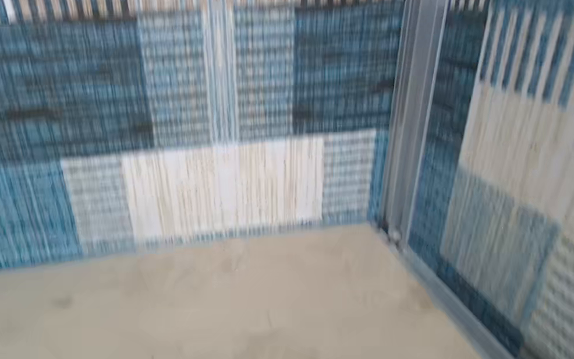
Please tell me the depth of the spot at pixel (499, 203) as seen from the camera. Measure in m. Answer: about 0.411 meters
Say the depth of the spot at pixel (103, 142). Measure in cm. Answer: about 44.7 centimeters
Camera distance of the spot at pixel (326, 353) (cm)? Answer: about 34.2 centimeters
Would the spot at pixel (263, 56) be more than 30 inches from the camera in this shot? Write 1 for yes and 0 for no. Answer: 0
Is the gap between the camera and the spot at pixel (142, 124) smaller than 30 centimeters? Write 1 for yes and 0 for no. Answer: 0
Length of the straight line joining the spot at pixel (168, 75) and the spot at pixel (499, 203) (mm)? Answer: about 369 millimeters
